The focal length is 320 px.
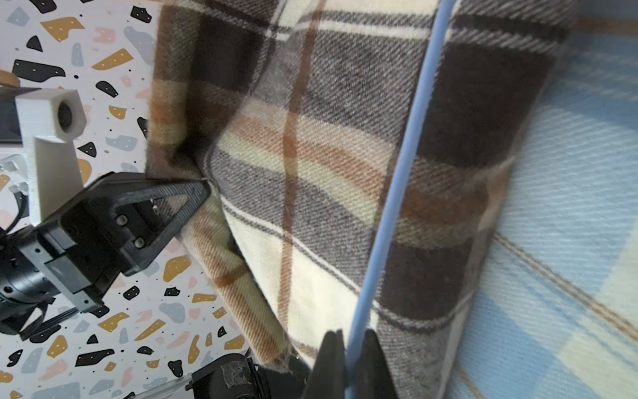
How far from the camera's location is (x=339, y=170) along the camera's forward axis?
14.7 centimetres

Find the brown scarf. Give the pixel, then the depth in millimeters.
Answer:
(336, 159), 145 millimeters

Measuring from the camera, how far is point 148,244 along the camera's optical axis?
0.263 metres

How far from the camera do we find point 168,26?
212 mm

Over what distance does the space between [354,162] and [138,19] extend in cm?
56.7

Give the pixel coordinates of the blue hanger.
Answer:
(415,119)

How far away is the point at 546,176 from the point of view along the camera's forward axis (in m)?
0.135

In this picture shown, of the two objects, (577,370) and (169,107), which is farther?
(169,107)

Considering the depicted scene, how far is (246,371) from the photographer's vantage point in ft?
1.545

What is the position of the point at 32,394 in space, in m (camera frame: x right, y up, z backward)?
(-0.515, -0.323, -0.673)

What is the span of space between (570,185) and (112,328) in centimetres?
79.8

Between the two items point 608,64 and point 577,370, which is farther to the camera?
point 577,370

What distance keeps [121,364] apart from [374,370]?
0.815 m

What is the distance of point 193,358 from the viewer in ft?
2.624

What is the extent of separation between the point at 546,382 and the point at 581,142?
0.112 meters

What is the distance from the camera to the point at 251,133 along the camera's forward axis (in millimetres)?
210

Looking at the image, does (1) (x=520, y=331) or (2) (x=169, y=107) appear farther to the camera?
(2) (x=169, y=107)

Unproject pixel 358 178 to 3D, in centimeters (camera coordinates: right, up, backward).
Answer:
(1.8, 0.9, -14.0)

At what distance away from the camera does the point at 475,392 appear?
19.9cm
